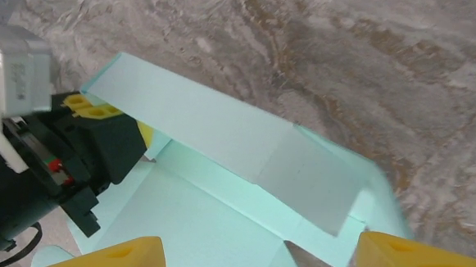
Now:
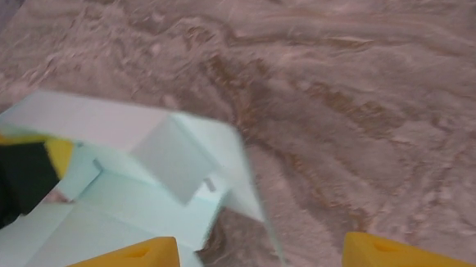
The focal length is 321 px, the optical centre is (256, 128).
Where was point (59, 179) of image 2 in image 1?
moved
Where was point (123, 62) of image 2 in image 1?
[153, 2]
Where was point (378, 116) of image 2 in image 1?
[432, 58]
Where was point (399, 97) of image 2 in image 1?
[459, 35]
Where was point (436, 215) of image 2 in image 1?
out of view
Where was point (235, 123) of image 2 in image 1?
[271, 66]
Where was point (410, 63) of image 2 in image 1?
out of view
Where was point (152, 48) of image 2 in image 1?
out of view
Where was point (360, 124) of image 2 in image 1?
[410, 66]
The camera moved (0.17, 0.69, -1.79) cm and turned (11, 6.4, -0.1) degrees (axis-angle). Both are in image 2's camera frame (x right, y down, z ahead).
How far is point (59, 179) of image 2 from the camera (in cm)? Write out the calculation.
In image 1: it moved, so can't triangulate
Estimated depth ~ 26.0 cm
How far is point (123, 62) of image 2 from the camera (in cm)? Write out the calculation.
In image 1: (153, 2)
Lens distortion: small
Corrected for the turn = (153, 2) rotated by (-11, -6.4, 0.1) degrees = (119, 65)
Shift in x = 119 - 123 = -4 px, too small to triangulate
Estimated depth ~ 51.2 cm
